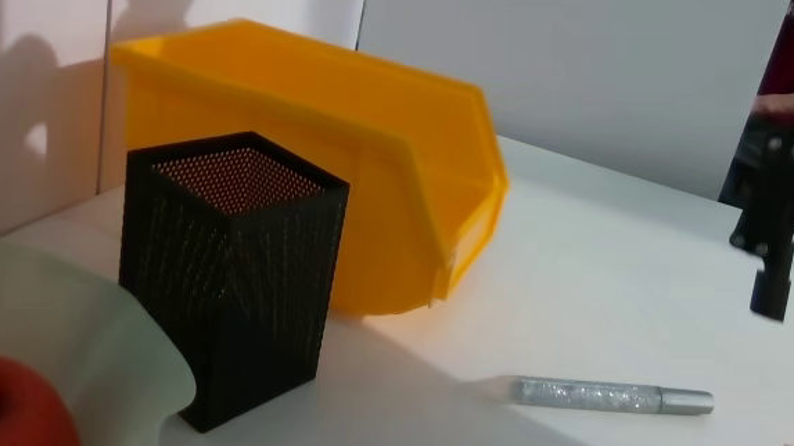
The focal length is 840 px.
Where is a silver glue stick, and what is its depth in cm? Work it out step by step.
Location: (614, 398)
Endpoints: (468, 387), (714, 405)
Size in the image = √((714 − 468)² + (405 − 387)²) = 247 px
Actual size ≈ 13.5 cm
Depth = focal length × actual size / size in the image = 840 × 13.5 / 247 = 45.9 cm
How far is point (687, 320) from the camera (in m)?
0.567
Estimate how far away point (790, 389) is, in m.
0.510
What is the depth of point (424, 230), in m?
0.436
